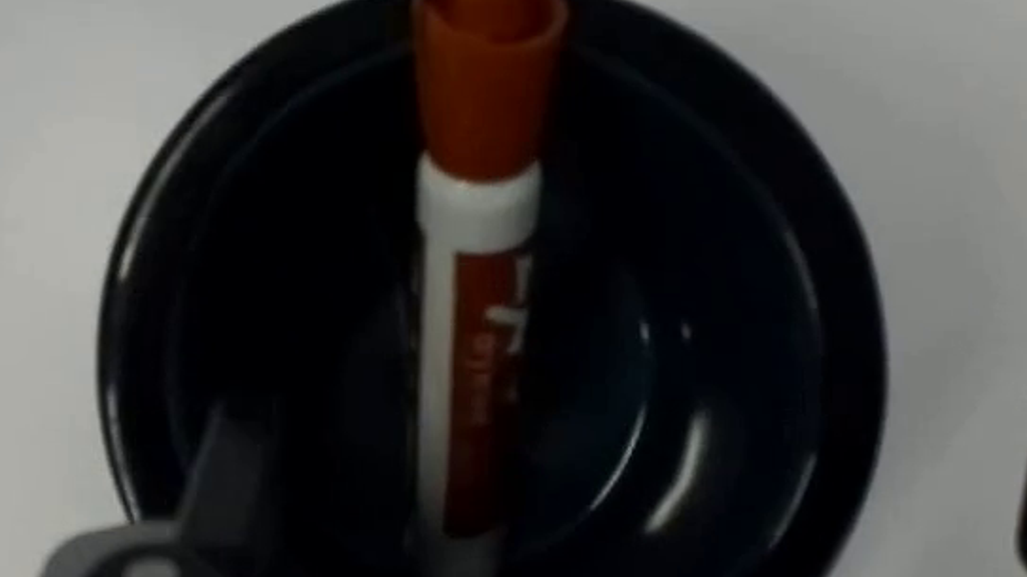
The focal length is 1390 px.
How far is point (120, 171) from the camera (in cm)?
27.4
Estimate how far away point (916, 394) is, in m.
0.28
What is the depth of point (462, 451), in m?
0.22
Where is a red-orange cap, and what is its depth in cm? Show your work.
Pixel: (492, 16)
Edge pixels: (415, 66), (553, 66)
Size in the image = 553 - 415 = 138 px
Actual size ≈ 1.7 cm
Depth = focal length · actual size / size in the image = 1390 · 1.7 / 138 = 17.1 cm
